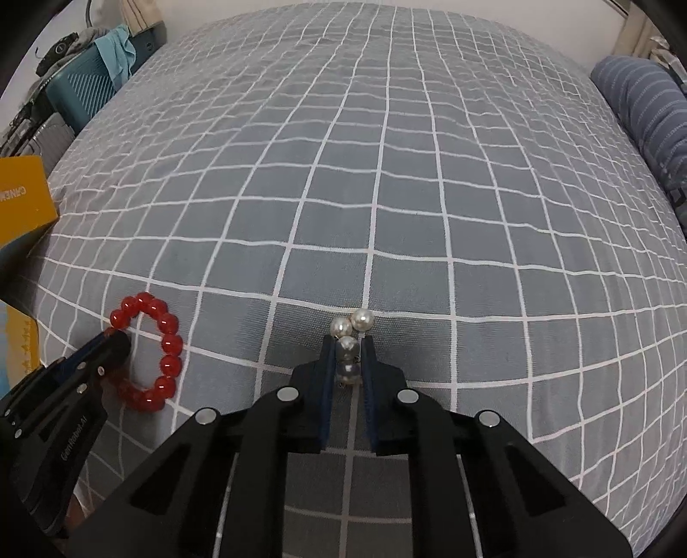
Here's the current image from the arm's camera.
**For this photo, is the spot at (411, 128) or the spot at (388, 358) closer to the camera?**
Looks like the spot at (388, 358).

**By what amount is the spot at (500, 110) deeper than the pearls at (350, 343)? A rough figure will do.**
Approximately 13 cm.

**From this vantage point, how far off is the spot at (316, 54)? A rough figure will do.**
The depth is 34 cm.

**Which is the more distant of the spot at (199, 344) and the spot at (439, 83)?**
The farther one is the spot at (439, 83).

**In this photo, does the spot at (196, 289) lie less than 7 cm from the point the shot was taken from? (Y/N)**
N

**What is the true 3D distance from the spot at (439, 83) to the spot at (411, 128)? A rough figure will do.**
Somewhere around 16 cm.

